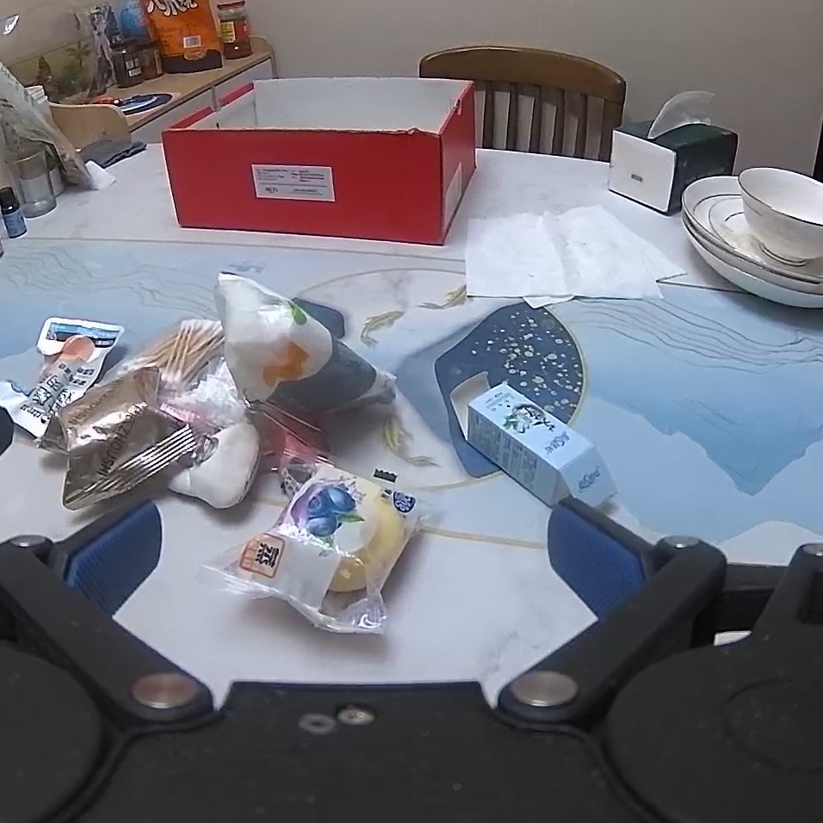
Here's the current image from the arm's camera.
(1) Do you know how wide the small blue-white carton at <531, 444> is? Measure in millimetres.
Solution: 42
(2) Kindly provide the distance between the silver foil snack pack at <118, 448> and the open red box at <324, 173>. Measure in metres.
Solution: 0.330
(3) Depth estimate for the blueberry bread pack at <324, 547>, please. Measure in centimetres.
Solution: 26.7
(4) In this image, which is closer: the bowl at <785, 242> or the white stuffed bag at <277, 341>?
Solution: white stuffed bag
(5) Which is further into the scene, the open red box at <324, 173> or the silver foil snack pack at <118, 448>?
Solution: open red box
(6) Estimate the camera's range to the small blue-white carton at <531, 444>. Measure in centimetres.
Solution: 32.6
